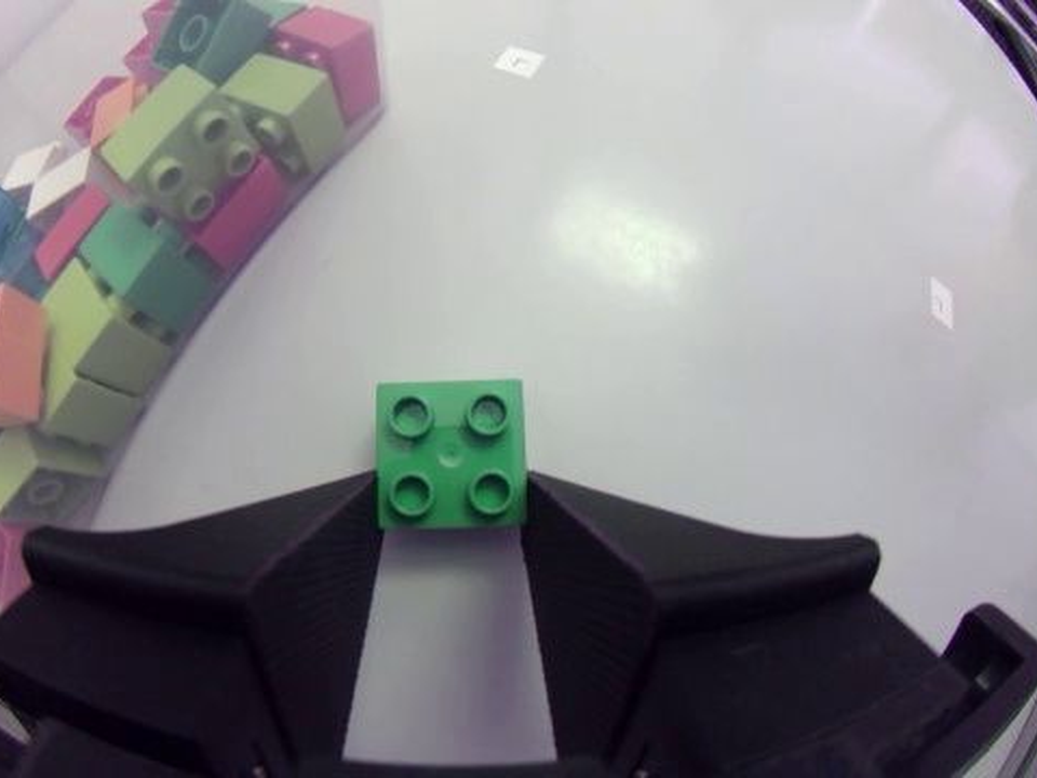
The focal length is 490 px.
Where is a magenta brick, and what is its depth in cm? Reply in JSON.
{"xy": [227, 234], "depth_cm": 12.4}
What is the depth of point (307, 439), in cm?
12.4
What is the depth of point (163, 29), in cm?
6.6
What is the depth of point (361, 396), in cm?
12.7
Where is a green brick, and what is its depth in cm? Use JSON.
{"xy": [450, 424], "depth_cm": 10.4}
